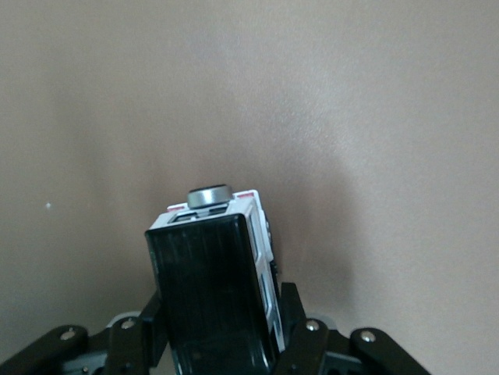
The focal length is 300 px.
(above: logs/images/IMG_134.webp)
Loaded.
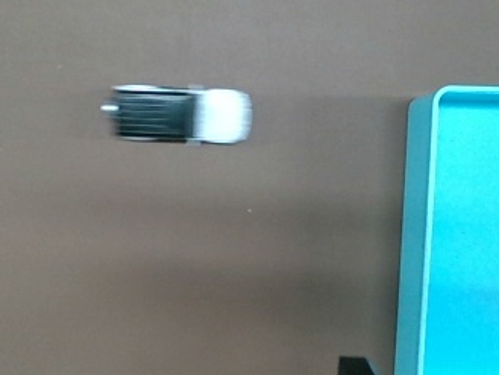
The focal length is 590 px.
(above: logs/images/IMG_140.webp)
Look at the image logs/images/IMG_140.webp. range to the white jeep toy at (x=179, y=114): 54.0 centimeters.
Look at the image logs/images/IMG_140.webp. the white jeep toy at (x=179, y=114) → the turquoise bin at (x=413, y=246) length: 24.7 centimeters.
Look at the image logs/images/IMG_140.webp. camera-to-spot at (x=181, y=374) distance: 62.1 centimeters.
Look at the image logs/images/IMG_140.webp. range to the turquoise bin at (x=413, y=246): 55.4 centimeters.
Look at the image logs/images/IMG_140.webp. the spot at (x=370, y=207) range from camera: 59.9 centimeters.
